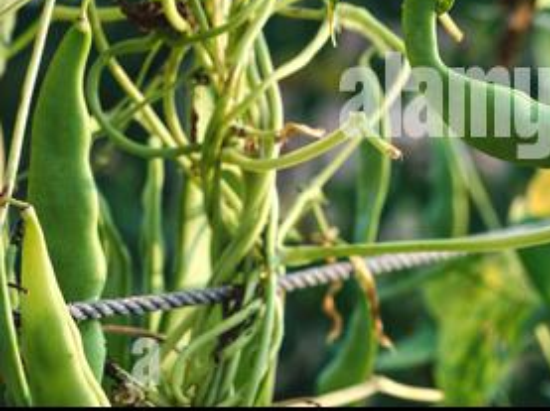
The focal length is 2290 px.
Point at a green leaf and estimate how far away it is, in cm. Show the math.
Position in the image: (479, 326)
Endpoints: (463, 404), (493, 257)
Size in pixels = sqrt((493 - 463)^2 + (404 - 257)^2) = 150 px
Physical size: about 6.7 cm
Depth = focal length * physical size / size in pixels = 2290 * 6.7 / 150 = 102.3 cm
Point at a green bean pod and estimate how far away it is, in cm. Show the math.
Position in the image: (68, 183)
Endpoints: (64, 36), (96, 374)
Size in pixels = sqrt((96 - 64)^2 + (374 - 36)^2) = 340 px
Physical size: about 10.4 cm
Depth = focal length * physical size / size in pixels = 2290 * 10.4 / 340 = 70.0 cm
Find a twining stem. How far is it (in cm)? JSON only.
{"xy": [471, 243], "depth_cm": 76.7}
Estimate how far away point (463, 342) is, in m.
1.018
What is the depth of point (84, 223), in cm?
70.4
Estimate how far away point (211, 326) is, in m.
0.754
